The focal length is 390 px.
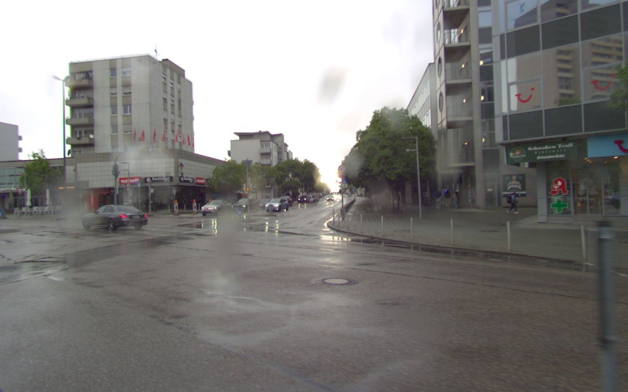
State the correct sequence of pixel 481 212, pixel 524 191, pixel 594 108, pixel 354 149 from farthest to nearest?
pixel 354 149 > pixel 524 191 > pixel 481 212 > pixel 594 108

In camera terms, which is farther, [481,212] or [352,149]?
[352,149]

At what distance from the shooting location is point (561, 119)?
19759 millimetres

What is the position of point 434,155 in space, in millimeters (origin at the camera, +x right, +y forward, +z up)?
(12308, 41022, 4097)

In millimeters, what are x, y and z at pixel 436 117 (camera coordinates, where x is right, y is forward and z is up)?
(14313, 46908, 8983)

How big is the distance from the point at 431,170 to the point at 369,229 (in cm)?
1555

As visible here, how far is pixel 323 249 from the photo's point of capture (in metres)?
13.7

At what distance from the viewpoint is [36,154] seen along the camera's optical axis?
175 ft

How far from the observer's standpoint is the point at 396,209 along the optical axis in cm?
4893

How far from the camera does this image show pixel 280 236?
19158mm

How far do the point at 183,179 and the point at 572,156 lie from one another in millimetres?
44210

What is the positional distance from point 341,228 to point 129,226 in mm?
12134

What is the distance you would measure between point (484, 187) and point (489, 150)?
11.2 ft

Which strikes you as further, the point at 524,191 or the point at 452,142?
the point at 452,142

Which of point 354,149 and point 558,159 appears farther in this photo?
point 354,149

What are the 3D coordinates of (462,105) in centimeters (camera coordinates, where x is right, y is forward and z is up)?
(1568, 4234, 936)

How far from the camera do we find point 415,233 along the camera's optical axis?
1985 centimetres

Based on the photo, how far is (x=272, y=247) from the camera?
46.7 feet

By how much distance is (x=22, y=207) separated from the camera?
50789mm

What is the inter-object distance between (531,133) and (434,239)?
8.51 metres

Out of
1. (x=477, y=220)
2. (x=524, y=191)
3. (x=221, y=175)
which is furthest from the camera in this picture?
(x=221, y=175)

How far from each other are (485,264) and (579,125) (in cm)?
1324

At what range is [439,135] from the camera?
41719 mm
